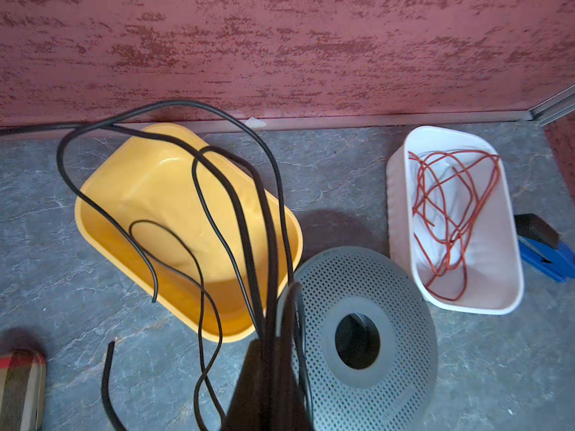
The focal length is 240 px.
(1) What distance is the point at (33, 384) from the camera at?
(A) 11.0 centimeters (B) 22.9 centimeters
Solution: (B)
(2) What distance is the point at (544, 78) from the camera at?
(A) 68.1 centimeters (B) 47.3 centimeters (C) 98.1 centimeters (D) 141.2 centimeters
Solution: (B)
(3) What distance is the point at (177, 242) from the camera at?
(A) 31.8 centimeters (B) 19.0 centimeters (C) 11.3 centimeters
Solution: (A)
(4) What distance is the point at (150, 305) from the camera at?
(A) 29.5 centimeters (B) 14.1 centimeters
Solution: (A)
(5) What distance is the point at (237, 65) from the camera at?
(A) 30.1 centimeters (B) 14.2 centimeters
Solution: (A)
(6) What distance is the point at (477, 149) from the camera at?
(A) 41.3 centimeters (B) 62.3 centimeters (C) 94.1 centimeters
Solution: (A)
